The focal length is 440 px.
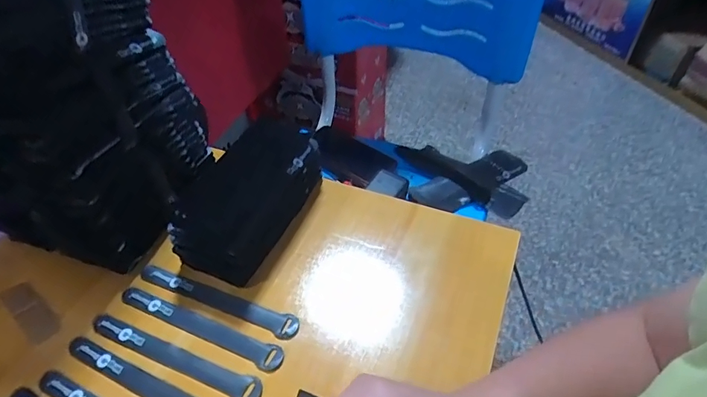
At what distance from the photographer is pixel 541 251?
1321 mm

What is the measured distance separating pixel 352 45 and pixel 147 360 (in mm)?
821

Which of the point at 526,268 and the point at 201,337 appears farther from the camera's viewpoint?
the point at 526,268

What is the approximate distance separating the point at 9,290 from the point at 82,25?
1.061 ft

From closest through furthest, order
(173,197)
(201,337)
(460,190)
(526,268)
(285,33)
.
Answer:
1. (201,337)
2. (173,197)
3. (460,190)
4. (526,268)
5. (285,33)

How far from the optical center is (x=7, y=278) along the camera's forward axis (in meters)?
0.542

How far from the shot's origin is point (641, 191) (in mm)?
1830

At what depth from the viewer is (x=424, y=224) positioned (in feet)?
1.896

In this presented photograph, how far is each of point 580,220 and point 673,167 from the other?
112.8 centimetres

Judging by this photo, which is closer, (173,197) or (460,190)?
(173,197)

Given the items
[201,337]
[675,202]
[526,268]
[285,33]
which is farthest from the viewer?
[675,202]

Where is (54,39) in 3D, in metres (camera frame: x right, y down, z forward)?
(-0.289, -0.154, 0.426)

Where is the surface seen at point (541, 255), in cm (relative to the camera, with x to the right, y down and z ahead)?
(56.0, 17.0, 130.1)

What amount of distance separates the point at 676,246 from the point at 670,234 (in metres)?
0.070

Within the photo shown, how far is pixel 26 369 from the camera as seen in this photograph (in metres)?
0.456

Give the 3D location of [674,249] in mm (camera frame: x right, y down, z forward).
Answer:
(1099, 173, 1497)

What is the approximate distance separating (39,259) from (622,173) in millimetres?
2148

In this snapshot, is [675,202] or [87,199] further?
[675,202]

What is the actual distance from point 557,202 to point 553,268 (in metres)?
0.389

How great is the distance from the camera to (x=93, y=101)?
47.7 centimetres

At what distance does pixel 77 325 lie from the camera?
0.487m

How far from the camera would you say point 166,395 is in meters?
0.421

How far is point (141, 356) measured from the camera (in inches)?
17.77
